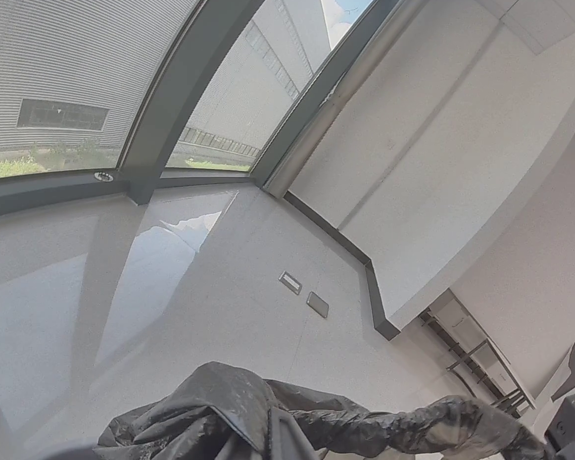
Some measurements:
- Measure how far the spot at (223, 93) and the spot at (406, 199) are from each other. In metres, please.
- about 1.80 metres
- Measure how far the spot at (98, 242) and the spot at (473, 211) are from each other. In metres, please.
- about 1.80 metres
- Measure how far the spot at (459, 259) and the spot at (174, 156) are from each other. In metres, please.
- about 1.54 metres
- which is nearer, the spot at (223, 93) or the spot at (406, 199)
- the spot at (223, 93)
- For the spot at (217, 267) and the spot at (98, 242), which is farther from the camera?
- the spot at (217, 267)
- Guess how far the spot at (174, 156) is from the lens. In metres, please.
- about 1.19 metres
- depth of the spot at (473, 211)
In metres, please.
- about 1.36 metres
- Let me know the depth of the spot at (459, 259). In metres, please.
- about 1.23 metres
